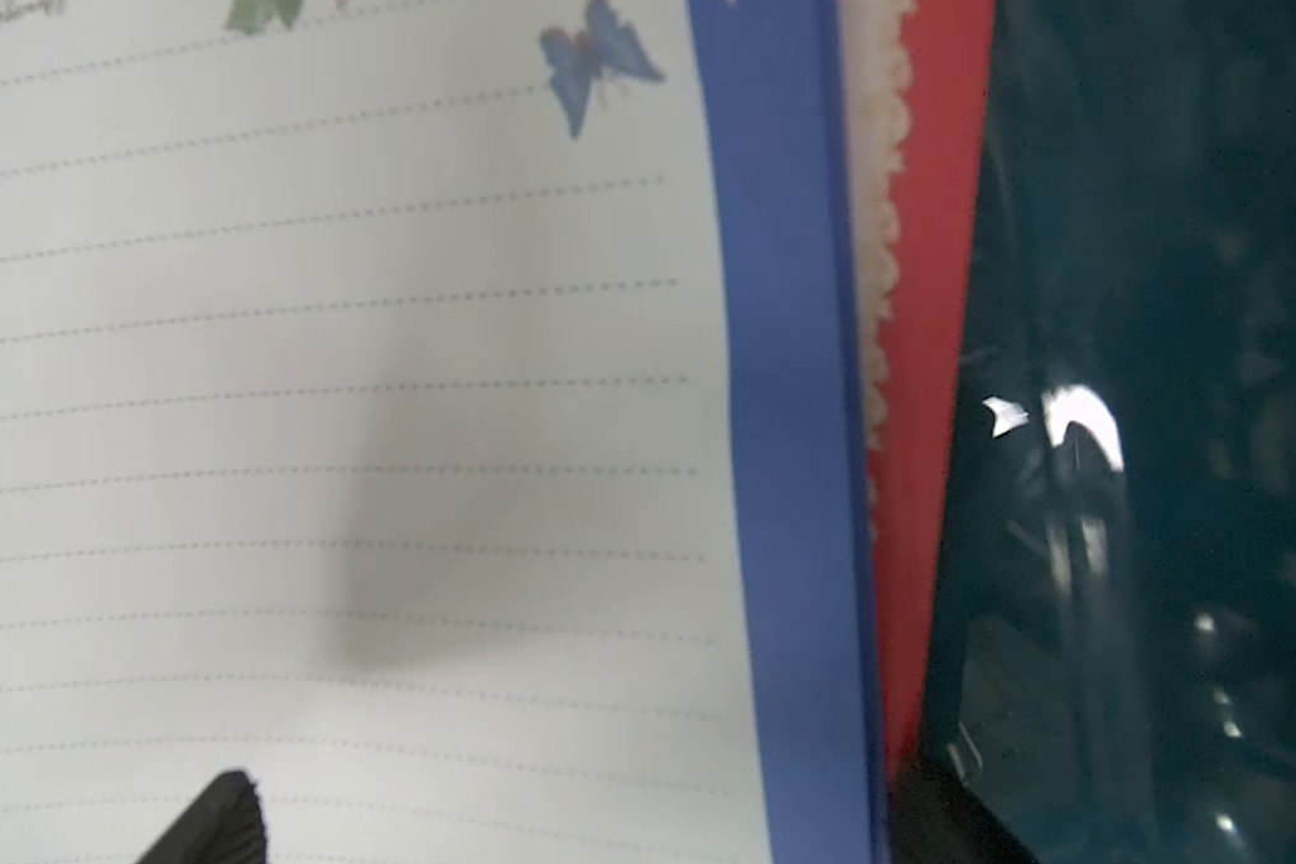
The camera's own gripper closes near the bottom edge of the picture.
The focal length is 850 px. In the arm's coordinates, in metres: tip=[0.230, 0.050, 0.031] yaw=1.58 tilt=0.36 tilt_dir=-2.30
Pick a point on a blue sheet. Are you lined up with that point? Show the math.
Blue sheet: pixel (157, 314)
Going straight down, the gripper lands at: (596, 744)
Gap right in the image ≈ -0.053 m
Gap up in the image ≈ 0.049 m
Image right, in the arm's axes = (cos(yaw), sin(yaw)) = (cos(1.58), sin(1.58)) = (-0.009, 1.000)
Image up, in the arm's axes = (-sin(yaw), cos(yaw)) = (-1.000, -0.009)
Move = gap right × image right + gap up × image up = -0.053 × (-0.009, 1.000) + 0.049 × (-1.000, -0.009) = (-0.049, -0.053) m
Goal = tip + move = (0.230, 0.050) + (-0.049, -0.053) = (0.181, -0.003) m
Distance to move = √((-0.049)² + (-0.053)²) = 0.072 m
Lined up (within 0.02 m)? 0.072 ≥ 0.02, so no
